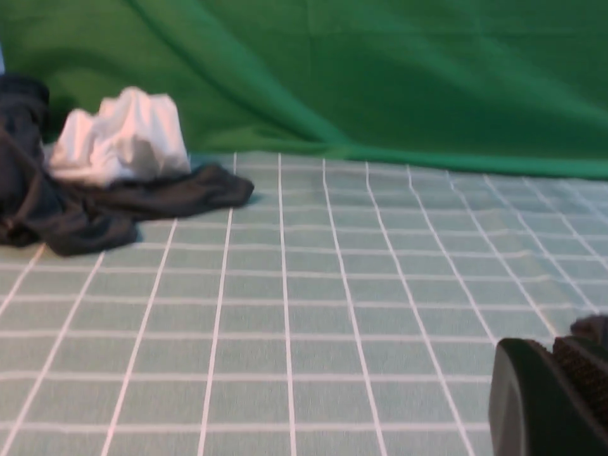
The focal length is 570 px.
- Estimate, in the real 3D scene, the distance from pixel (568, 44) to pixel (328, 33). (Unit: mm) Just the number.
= 267
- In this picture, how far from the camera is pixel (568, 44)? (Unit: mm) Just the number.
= 628
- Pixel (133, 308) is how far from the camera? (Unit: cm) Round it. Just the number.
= 40
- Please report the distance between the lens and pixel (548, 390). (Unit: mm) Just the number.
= 93
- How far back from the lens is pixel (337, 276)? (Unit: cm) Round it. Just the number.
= 46
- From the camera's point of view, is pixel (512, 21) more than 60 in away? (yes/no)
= no
